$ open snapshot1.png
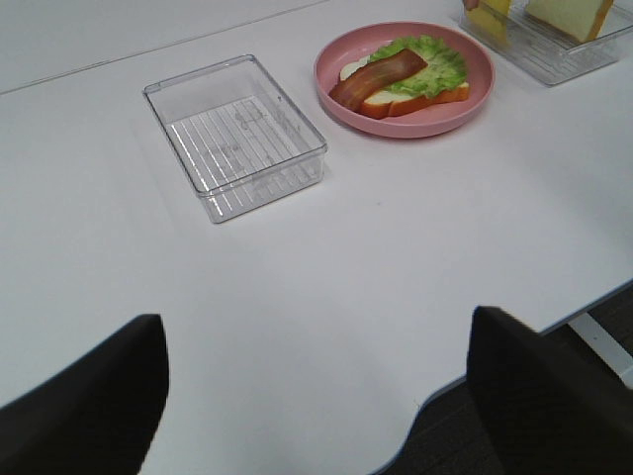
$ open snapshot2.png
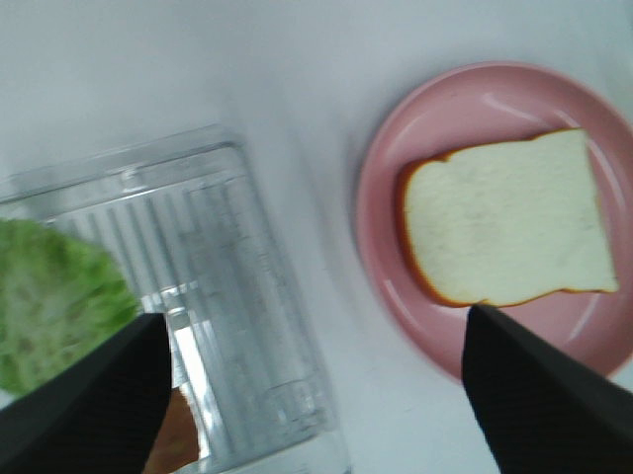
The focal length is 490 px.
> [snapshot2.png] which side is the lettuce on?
left
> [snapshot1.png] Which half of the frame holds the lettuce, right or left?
right
